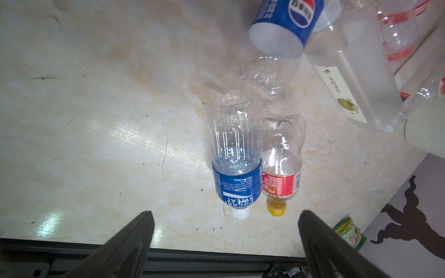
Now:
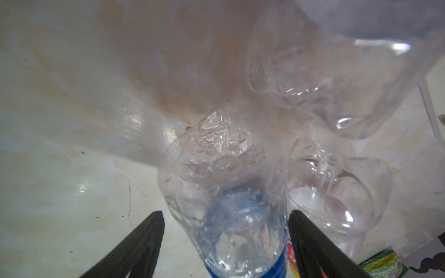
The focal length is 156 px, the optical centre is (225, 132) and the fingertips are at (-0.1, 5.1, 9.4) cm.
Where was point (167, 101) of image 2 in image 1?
[194, 87]
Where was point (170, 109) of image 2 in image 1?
[196, 92]
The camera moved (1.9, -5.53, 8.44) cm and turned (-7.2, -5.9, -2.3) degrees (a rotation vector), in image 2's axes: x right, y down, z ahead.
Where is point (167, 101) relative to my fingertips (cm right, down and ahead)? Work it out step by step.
Match in image 1: (194, 87)
Lens distortion: small
Corrected for the turn = (194, 87) rotated by (7.2, 5.9, 2.3) degrees = (212, 65)
Parallax in x = 212 - 167 = 45 px
Pixels from centre = 212 - 225 = -13 px
Depth = (focal length * move right - pixels from centre * move ahead) / parallax = (156 * 1.9 - (-13) * 8.44) / 45 = (296.4 - (-109.72)) / 45 = 406.12 / 45 = 9.0 cm
Right of the camera = (x - centre x) * depth / focal length = (167 - 225) * 9.0 / 156 = -3.3 cm
Down from the camera = (y - centre y) * depth / focal length = (101 - 132) * 9.0 / 156 = -1.8 cm
From the fingertips = (right, down, depth) - fingertips = (-3.3, -1.8, 9.0) - (-0.1, 5.1, 9.4) = (-3.2, -6.9, -0.4) cm
Between the fingers? no
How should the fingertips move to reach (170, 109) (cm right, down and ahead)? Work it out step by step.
Match in image 1: (196, 92)
Lens distortion: small
Corrected for the turn = (196, 92) rotated by (7.2, 5.9, 2.3) degrees = (214, 70)
Parallax in x = 214 - 170 = 44 px
Pixels from centre = 214 - 225 = -11 px
Depth = (focal length * move right - pixels from centre * move ahead) / parallax = (156 * 1.9 - (-11) * 8.44) / 44 = (296.4 - (-92.84)) / 44 = 389.24 / 44 = 8.8 cm
Right of the camera = (x - centre x) * depth / focal length = (170 - 225) * 8.8 / 156 = -3.1 cm
Down from the camera = (y - centre y) * depth / focal length = (109 - 132) * 8.8 / 156 = -1.3 cm
From the fingertips = (right, down, depth) - fingertips = (-3.1, -1.3, 8.8) - (-0.1, 5.1, 9.4) = (-3.0, -6.4, -0.6) cm
Between the fingers? no
